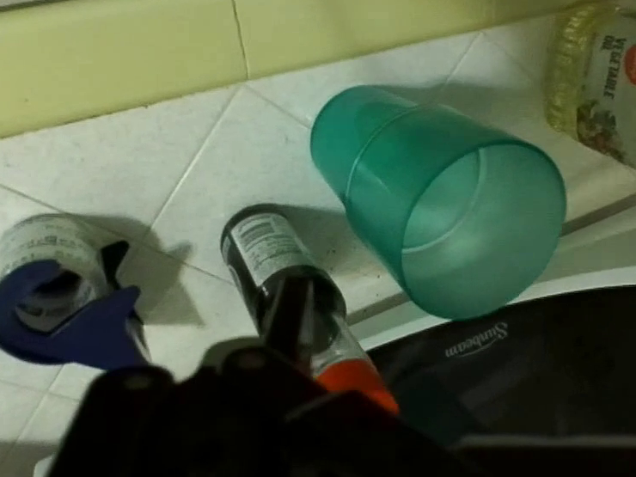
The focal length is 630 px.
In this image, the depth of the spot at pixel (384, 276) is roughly 440 mm.
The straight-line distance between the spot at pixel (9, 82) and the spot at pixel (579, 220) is 384 mm.
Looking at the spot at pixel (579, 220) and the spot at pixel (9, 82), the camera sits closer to the spot at pixel (9, 82).
